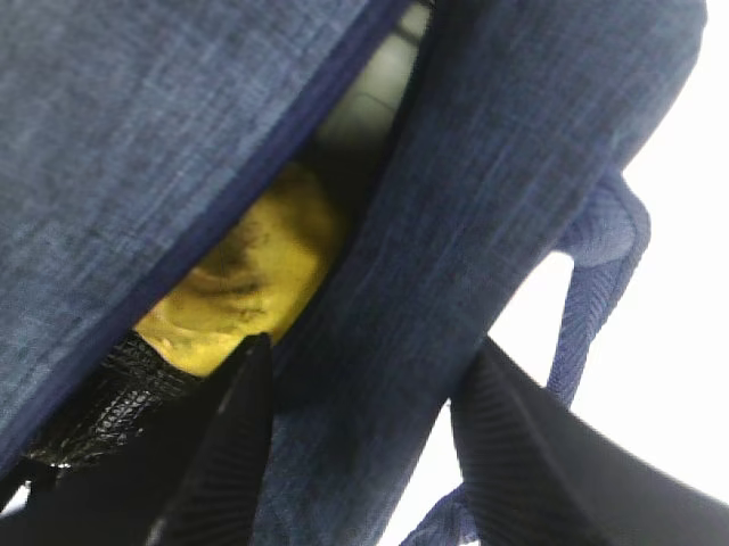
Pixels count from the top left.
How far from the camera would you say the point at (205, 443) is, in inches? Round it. ~3 in
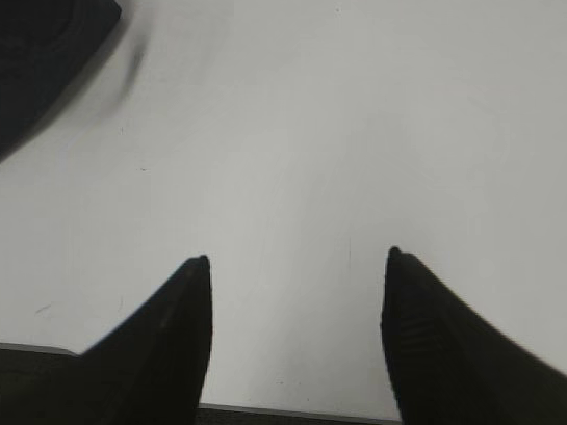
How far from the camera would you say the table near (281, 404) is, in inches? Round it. ~13 in
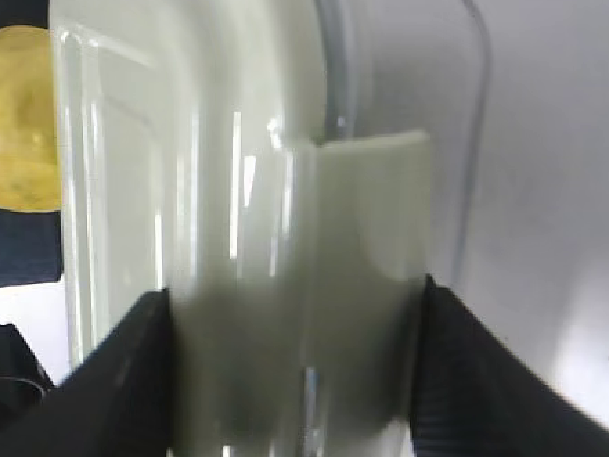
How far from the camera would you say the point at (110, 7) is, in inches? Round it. ~5 in
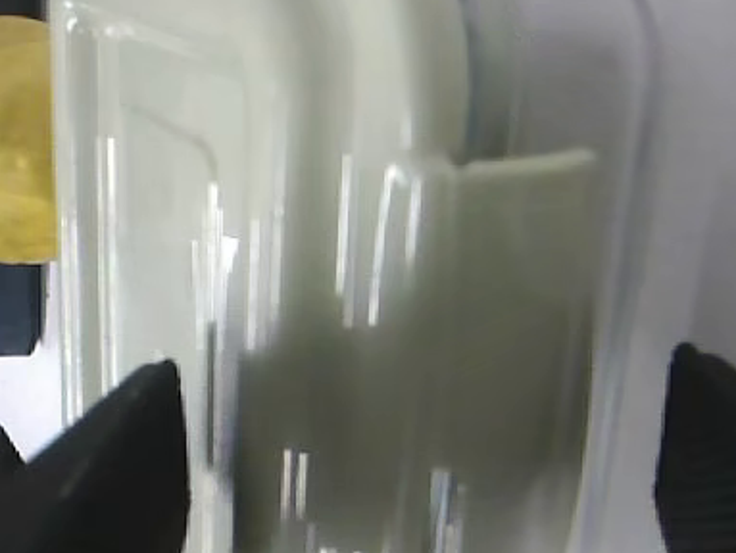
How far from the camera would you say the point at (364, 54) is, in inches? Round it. ~3 in
